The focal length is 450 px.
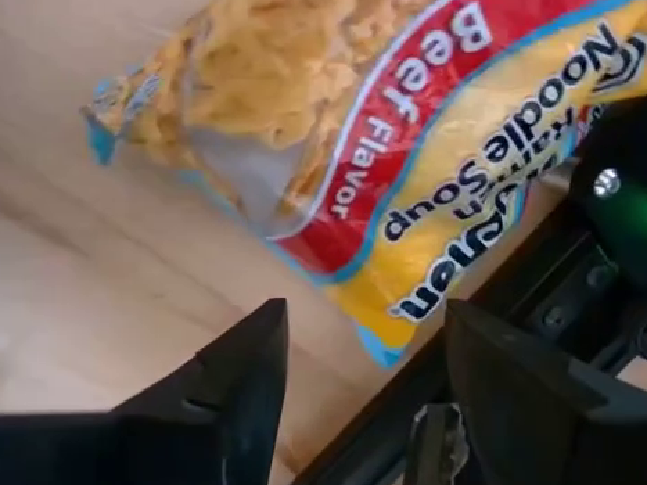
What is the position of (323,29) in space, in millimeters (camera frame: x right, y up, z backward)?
(0, 45, -96)

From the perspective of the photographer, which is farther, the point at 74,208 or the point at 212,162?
the point at 74,208

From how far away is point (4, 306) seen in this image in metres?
0.13

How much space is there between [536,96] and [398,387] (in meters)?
0.12

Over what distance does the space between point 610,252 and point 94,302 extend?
0.583 feet

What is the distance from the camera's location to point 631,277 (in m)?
0.16

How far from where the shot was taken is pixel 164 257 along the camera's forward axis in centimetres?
14.1

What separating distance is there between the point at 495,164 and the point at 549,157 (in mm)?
20

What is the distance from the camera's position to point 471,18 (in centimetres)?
9.5

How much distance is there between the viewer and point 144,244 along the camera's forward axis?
0.453 ft

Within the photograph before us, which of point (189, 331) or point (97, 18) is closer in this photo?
point (97, 18)

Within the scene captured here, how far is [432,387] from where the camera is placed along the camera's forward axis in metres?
0.17

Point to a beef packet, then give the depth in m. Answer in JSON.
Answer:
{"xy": [420, 146], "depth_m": 0.102}

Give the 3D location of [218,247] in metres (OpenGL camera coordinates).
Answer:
(-0.034, -0.002, -0.144)

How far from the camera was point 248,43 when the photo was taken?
0.10 m

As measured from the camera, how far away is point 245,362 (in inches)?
2.72

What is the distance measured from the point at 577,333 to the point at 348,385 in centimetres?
9.2

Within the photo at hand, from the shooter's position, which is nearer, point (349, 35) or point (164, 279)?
point (349, 35)
